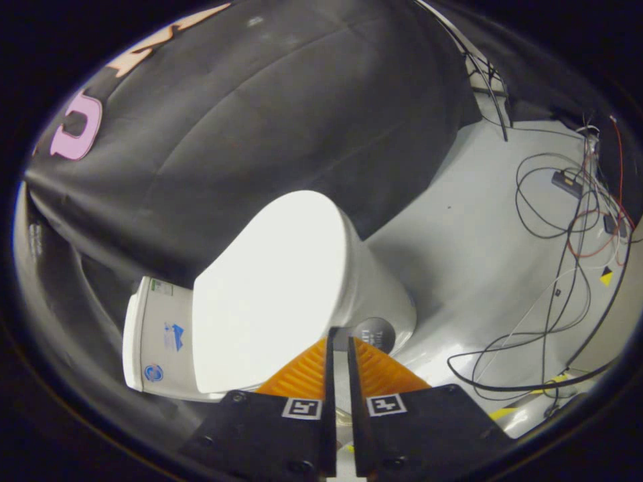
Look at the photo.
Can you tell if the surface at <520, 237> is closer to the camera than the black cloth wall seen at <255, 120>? yes
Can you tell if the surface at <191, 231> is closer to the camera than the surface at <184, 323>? no
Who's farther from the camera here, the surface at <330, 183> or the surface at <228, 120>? The surface at <330, 183> lies farther out.
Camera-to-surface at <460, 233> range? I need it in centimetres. 39.0 cm.
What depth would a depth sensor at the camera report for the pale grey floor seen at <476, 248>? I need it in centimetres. About 34.8 cm.
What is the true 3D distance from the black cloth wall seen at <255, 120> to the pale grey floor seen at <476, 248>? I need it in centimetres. They're about 54.0 cm apart.
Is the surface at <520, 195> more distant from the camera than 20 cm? yes
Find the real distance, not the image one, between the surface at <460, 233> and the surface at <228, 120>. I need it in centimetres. Best guess: 56.2 cm.
